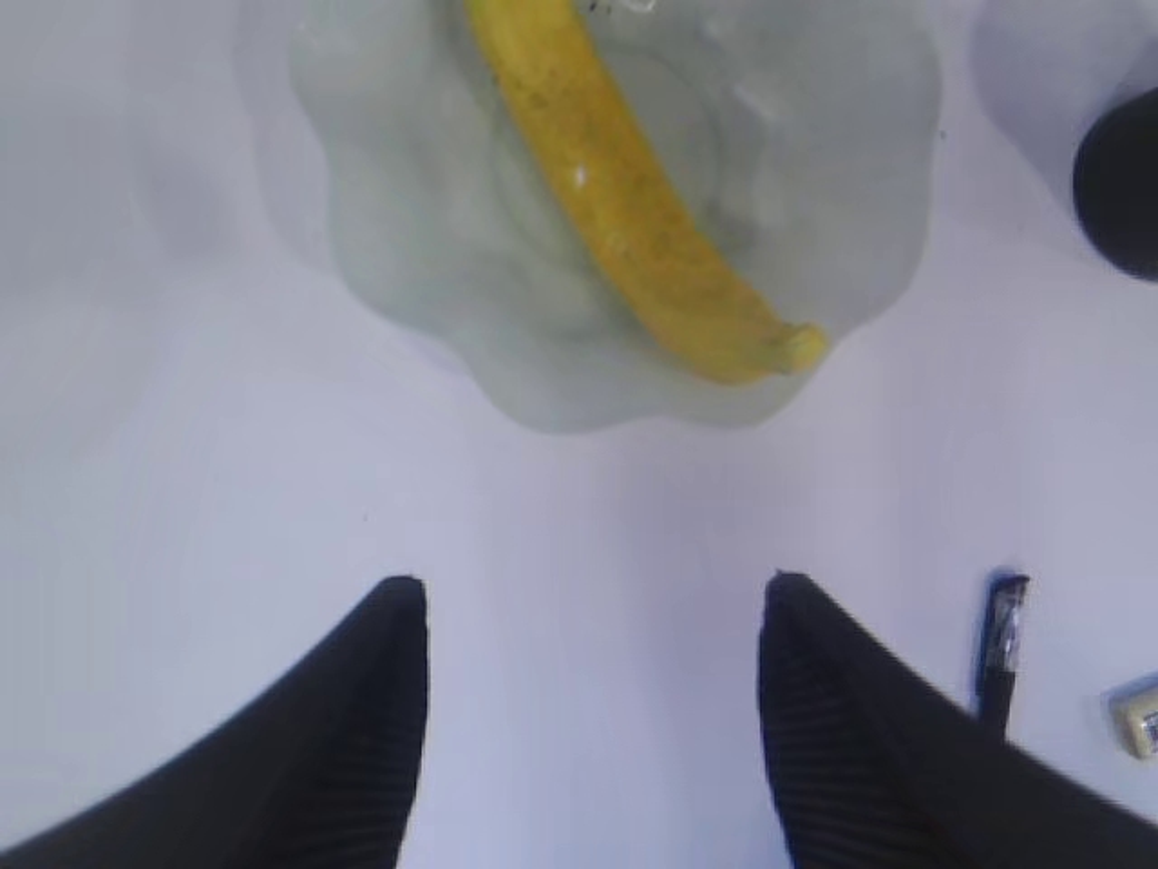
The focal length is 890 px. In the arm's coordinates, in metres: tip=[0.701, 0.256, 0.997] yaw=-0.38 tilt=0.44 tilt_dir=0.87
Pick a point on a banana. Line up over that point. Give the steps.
Banana: at (572, 116)
Where the gripper would land: (503, 512)
Gap right in the picture ≈ 0.020 m
Gap up in the picture ≈ 0.141 m
Picture right, in the arm's axes = (cos(yaw), sin(yaw)) = (cos(-0.38), sin(-0.38)) = (0.929, -0.371)
Picture up, in the arm's axes = (-sin(yaw), cos(yaw)) = (0.371, 0.929)
Move = gap right * picture right + gap up * picture up = 0.020 * (0.929, -0.371) + 0.141 * (0.371, 0.929) = (0.071, 0.124) m
Target = tip + move = (0.701, 0.256) + (0.071, 0.124) = (0.772, 0.380) m
Distance to move = sqrt(0.071^2 + 0.124^2) = 0.143 m
Lined up before the move (within 0.02 m)? 0.143 >= 0.02, so no
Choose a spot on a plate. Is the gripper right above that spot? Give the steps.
Plate: at (786, 113)
Where the gripper would land: (503, 512)
Gap right in the picture ≈ 0.108 m
Gap up in the picture ≈ 0.156 m
Picture right, in the arm's axes = (cos(yaw), sin(yaw)) = (cos(-0.38), sin(-0.38)) = (0.929, -0.371)
Picture up, in the arm's axes = (-sin(yaw), cos(yaw)) = (0.371, 0.929)
Move = gap right * picture right + gap up * picture up = 0.108 * (0.929, -0.371) + 0.156 * (0.371, 0.929) = (0.158, 0.105) m
Target = tip + move = (0.701, 0.256) + (0.158, 0.105) = (0.859, 0.361) m
Distance to move = sqrt(0.158^2 + 0.105^2) = 0.190 m
Lined up (within 0.02 m)? 0.190 >= 0.02, so no
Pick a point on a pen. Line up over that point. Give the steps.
Pen: at (1006, 592)
Where the gripper would land: (503, 512)
Gap right in the picture ≈ 0.201 m
Gap up in the picture ≈ -0.033 m
Picture right, in the arm's axes = (cos(yaw), sin(yaw)) = (cos(-0.38), sin(-0.38)) = (0.929, -0.371)
Picture up, in the arm's axes = (-sin(yaw), cos(yaw)) = (0.371, 0.929)
Move = gap right * picture right + gap up * picture up = 0.201 * (0.929, -0.371) + (-0.033) * (0.371, 0.929) = (0.174, -0.105) m
Target = tip + move = (0.701, 0.256) + (0.174, -0.105) = (0.875, 0.151) m
Distance to move = sqrt(0.174^2 + (-0.105)^2) = 0.203 m
Lined up before the move (within 0.02 m)? 0.203 >= 0.02, so no
